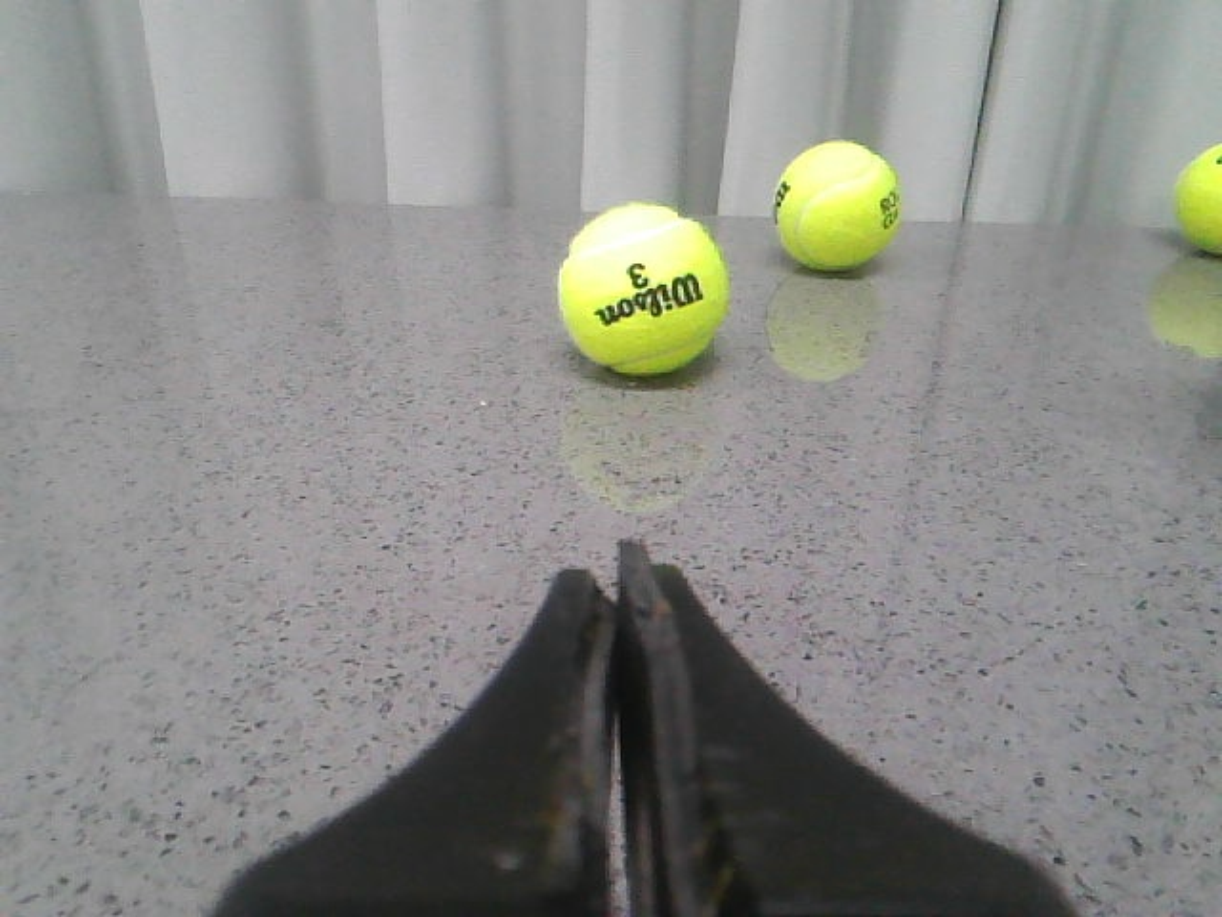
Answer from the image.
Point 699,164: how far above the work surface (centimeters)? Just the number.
3.4
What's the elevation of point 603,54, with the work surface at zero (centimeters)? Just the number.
10.6
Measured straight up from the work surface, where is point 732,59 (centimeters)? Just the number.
10.2
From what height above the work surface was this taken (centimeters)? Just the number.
15.5
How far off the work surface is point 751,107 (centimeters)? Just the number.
7.3
